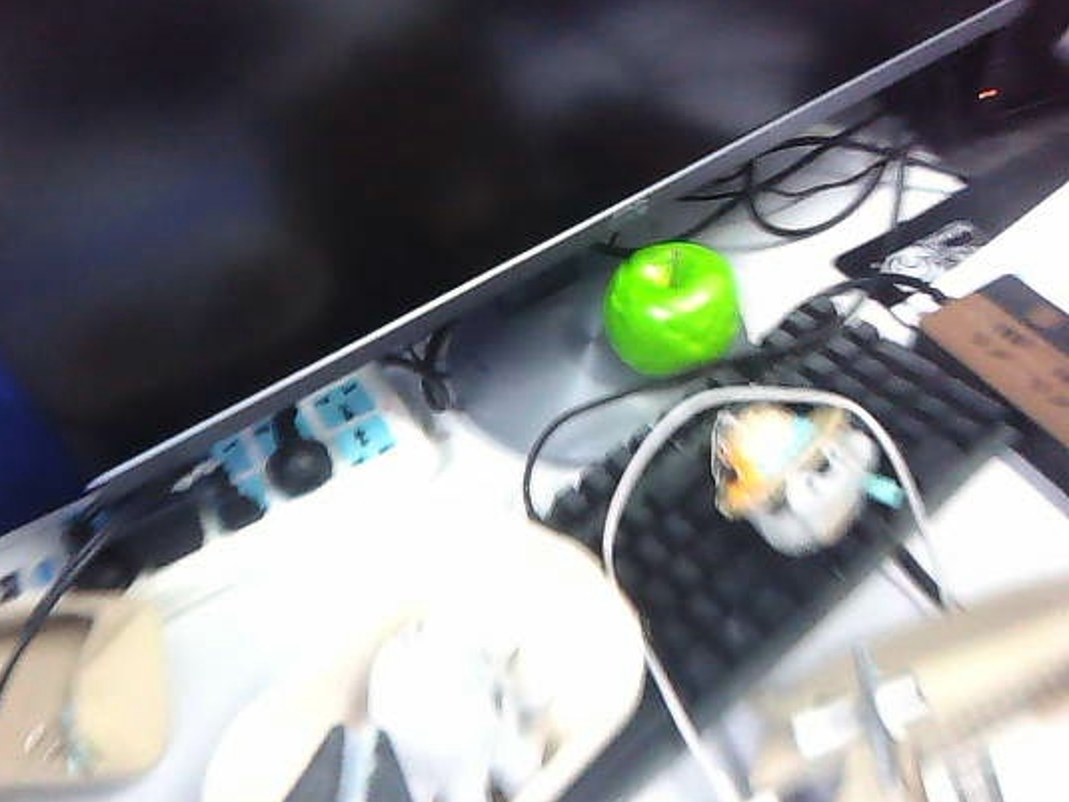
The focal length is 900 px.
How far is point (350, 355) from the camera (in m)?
0.454
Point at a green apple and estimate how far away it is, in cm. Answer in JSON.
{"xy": [672, 315], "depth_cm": 52.3}
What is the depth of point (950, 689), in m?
0.288
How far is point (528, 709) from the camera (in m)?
0.389
